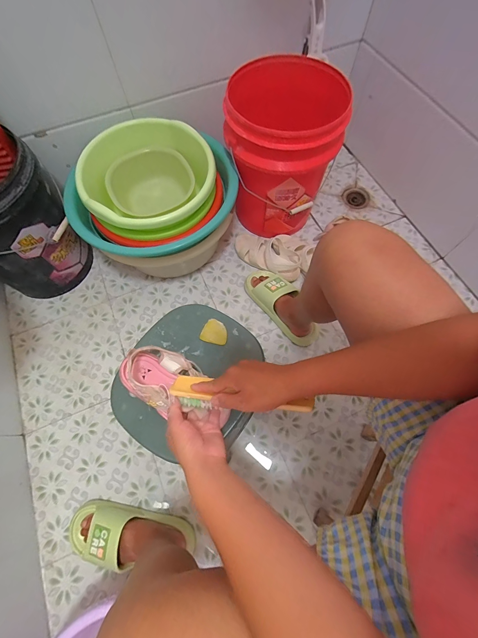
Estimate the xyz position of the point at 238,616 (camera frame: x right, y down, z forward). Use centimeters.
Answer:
(-0.1, 27.2, 25.4)

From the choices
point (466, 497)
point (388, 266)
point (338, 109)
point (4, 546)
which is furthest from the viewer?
point (338, 109)

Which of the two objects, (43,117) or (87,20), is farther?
(43,117)

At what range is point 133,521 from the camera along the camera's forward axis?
0.612 metres

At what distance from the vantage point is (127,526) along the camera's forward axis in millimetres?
601

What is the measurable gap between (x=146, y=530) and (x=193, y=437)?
1.289 feet

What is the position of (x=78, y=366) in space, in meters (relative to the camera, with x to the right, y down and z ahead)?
(-0.467, 0.138, 0.810)

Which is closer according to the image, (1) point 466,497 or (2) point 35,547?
(1) point 466,497

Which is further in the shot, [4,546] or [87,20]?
[87,20]

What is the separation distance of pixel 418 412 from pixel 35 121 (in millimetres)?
1255

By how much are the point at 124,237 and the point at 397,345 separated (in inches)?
27.30

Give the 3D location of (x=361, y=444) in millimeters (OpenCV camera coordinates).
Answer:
(318, 326, 724)

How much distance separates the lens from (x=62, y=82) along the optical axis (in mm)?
793

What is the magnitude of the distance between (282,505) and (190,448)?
1.529 ft

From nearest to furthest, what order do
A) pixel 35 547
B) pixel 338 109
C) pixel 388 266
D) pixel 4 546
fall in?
1. pixel 388 266
2. pixel 4 546
3. pixel 35 547
4. pixel 338 109

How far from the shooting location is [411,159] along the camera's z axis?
101.2 cm

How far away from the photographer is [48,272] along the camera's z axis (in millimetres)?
802

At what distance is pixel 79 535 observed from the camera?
628 millimetres

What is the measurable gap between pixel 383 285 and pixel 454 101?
0.701 meters

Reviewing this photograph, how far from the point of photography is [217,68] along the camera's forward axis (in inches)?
45.91

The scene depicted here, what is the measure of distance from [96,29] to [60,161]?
0.352 m

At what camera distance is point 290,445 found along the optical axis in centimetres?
72.3

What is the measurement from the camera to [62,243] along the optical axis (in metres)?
0.791
